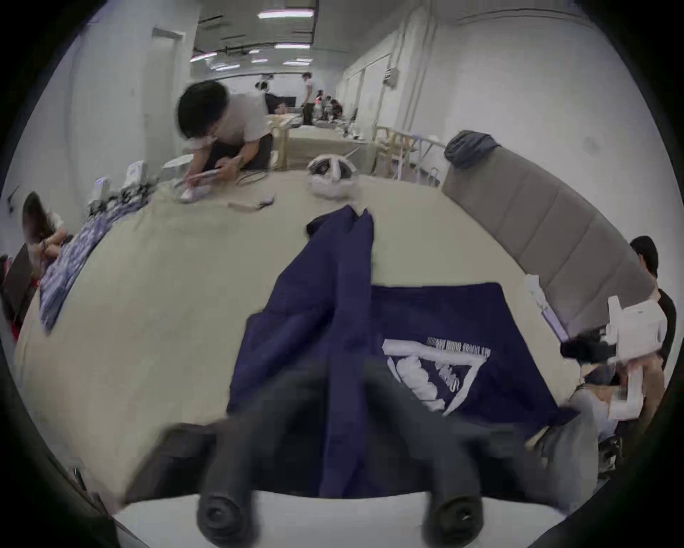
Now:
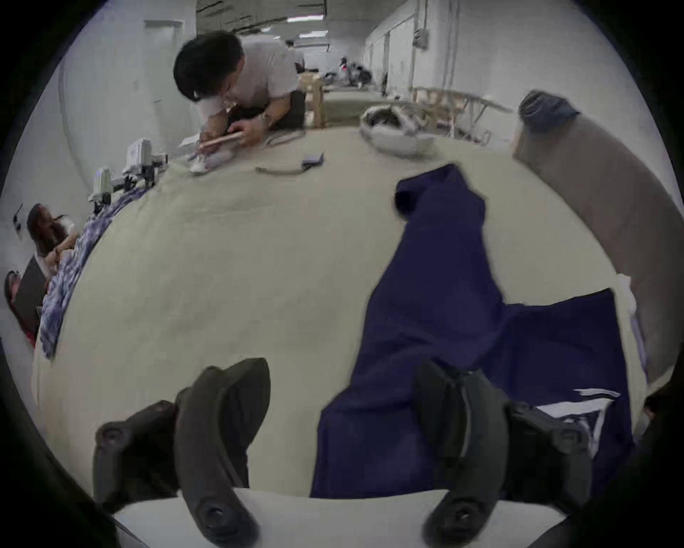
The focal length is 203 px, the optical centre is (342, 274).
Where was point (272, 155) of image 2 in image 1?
[240, 193]
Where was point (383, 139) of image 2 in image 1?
[317, 185]
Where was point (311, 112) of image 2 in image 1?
[276, 152]
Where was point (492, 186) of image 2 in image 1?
[397, 217]
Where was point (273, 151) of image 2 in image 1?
[241, 189]
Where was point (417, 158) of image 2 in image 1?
[341, 199]
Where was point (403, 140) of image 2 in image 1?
[330, 187]
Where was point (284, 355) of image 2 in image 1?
[238, 301]
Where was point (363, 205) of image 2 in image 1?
[291, 233]
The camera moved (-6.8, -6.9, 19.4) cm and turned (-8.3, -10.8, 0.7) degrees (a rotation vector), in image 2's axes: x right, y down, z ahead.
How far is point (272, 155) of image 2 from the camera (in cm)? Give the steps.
In image 1: (240, 193)
Lens distortion: too large to triangulate
Depth by eye ≈ 44.1 cm
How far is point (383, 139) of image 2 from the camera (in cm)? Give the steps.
In image 1: (317, 185)
Lens distortion: too large to triangulate
Depth by eye ≈ 40.2 cm
